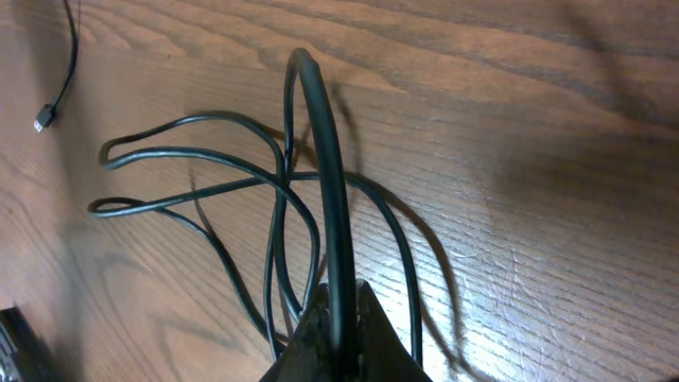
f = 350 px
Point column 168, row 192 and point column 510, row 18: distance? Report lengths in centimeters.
25.9
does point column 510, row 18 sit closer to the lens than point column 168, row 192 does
yes
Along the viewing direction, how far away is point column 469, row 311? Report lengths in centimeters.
15.0
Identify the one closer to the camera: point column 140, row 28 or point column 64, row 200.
point column 140, row 28
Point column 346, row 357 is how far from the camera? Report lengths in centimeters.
6.2
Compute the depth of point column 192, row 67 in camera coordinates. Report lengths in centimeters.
25.9
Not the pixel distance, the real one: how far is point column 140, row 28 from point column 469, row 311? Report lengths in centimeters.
33.8
